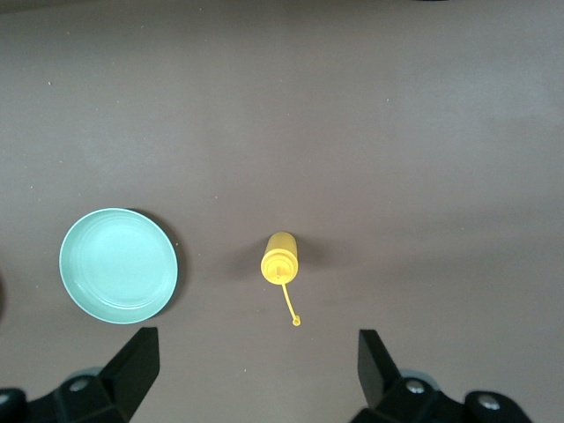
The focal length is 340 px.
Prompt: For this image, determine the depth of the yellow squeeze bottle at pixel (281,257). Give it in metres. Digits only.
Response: 0.428

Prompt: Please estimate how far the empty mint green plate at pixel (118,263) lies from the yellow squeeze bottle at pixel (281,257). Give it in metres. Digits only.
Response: 0.321

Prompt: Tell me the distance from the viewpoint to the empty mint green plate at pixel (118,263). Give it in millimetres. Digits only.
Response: 580

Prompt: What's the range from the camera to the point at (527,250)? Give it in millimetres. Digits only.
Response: 566

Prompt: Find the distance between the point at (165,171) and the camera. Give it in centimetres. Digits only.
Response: 56.4

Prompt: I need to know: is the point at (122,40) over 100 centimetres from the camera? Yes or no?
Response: No.

